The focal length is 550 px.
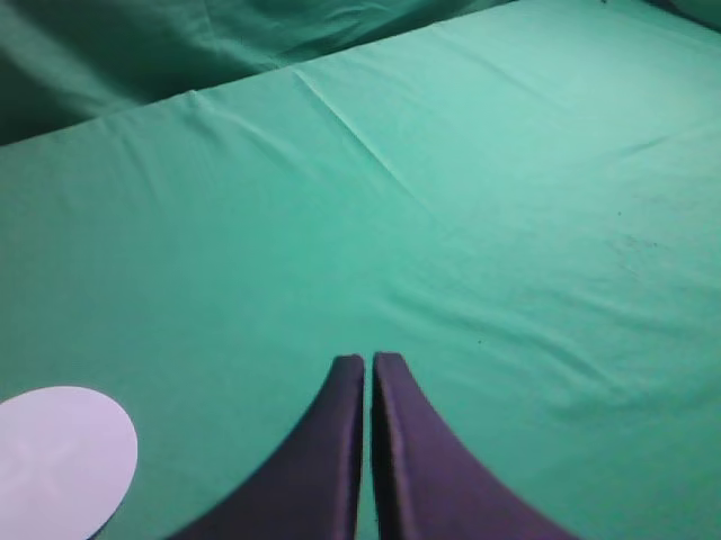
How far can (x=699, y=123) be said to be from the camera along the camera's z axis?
2.014 feet

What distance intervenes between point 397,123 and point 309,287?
256 millimetres

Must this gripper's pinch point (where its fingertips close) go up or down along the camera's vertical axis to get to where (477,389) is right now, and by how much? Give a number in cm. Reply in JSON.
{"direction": "down", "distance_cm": 6.7}

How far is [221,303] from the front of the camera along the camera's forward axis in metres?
0.456

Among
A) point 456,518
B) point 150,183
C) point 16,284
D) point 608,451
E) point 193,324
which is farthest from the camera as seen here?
point 150,183

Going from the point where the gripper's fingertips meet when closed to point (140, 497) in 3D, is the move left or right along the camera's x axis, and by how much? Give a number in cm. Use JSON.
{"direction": "left", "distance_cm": 13.9}

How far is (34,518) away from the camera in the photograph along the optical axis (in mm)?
335

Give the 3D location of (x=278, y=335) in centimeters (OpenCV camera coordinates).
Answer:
(-6.3, 6.6, 43.2)

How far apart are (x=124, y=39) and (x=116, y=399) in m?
0.433

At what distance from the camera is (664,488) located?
0.345 metres

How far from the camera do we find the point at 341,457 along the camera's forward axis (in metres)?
0.078

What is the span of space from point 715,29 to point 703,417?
0.628m

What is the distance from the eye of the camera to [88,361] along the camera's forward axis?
0.419 m

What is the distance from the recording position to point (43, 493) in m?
0.346

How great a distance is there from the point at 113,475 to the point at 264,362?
0.120 metres

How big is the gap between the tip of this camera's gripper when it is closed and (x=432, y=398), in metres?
0.285

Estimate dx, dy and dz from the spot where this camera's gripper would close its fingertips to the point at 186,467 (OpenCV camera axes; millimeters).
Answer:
(-115, 109, 242)

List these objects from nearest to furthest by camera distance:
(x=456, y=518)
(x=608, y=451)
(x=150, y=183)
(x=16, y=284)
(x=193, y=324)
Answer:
(x=456, y=518), (x=608, y=451), (x=193, y=324), (x=16, y=284), (x=150, y=183)

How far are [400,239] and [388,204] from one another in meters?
0.049

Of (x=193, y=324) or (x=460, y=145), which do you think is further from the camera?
(x=460, y=145)

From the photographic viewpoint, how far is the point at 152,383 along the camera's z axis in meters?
0.406

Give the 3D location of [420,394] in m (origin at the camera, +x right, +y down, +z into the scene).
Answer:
(0.011, 0.025, 0.099)

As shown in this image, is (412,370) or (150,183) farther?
(150,183)

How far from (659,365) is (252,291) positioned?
31.6cm

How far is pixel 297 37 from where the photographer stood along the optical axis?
2.436 feet

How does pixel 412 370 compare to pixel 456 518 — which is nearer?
pixel 456 518

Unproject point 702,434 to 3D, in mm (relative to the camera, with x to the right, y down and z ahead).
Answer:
(226, 121, 369)
